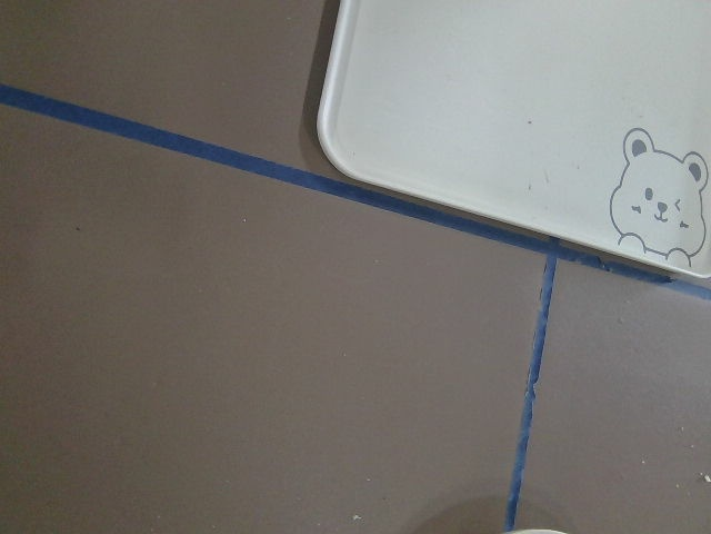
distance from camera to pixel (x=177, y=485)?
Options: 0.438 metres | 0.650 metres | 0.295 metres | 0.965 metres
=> 0.295 metres
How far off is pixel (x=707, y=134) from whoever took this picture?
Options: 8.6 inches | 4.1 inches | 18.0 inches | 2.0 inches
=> 18.0 inches
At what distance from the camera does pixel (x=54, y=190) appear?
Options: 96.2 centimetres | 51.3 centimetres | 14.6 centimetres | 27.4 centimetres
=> 27.4 centimetres
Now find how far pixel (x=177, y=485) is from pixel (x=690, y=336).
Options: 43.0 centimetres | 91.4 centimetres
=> 43.0 centimetres
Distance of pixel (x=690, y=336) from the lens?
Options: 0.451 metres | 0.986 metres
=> 0.451 metres
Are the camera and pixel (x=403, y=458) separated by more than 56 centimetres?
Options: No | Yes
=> No
